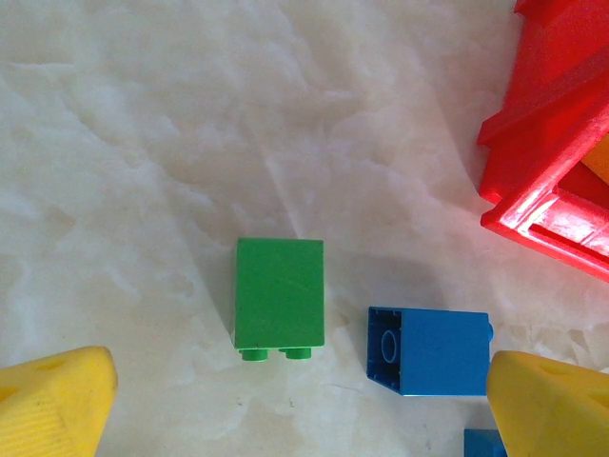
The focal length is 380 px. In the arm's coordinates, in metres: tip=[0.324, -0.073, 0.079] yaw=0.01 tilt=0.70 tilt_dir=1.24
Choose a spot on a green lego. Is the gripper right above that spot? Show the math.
Green lego: at (279, 293)
Spot straight below the gripper: (272, 351)
Error right in the picture ≈ 0.001 m
Error up in the picture ≈ 0.020 m
Picture right, in the arm's axes = (cos(yaw), sin(yaw)) = (cos(0.01), sin(0.01)) = (1.000, 0.010)
Picture up, in the arm's axes = (-sin(yaw), cos(yaw)) = (-0.010, 1.000)
Move = error right · picture right + error up · picture up = 0.001 · (1.000, 0.010) + 0.020 · (-0.010, 1.000) = (0.001, 0.020) m
New position = tip + move = (0.324, -0.073) + (0.001, 0.020) = (0.325, -0.053) m
Length of the move = √(0.001² + 0.020²) = 0.02002 m
Lined up (within 0.02 m)? 0.02002 ≥ 0.02, so no
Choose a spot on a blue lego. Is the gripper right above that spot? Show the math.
Blue lego: at (428, 351)
Spot straight below the gripper: (272, 351)
Error right in the picture ≈ 0.059 m
Error up in the picture ≈ -0.002 m
Picture right, in the arm's axes = (cos(yaw), sin(yaw)) = (cos(0.01), sin(0.01)) = (1.000, 0.010)
Picture up, in the arm's axes = (-sin(yaw), cos(yaw)) = (-0.010, 1.000)
Move = error right · picture right + error up · picture up = 0.059 · (1.000, 0.010) + (-0.002) · (-0.010, 1.000) = (0.059, -0.001) m
New position = tip + move = (0.324, -0.073) + (0.059, -0.001) = (0.383, -0.074) m
Length of the move = √(0.059² + (-0.001)²) = 0.059 m
Lined up (within 0.02 m)? 0.059 ≥ 0.02, so no
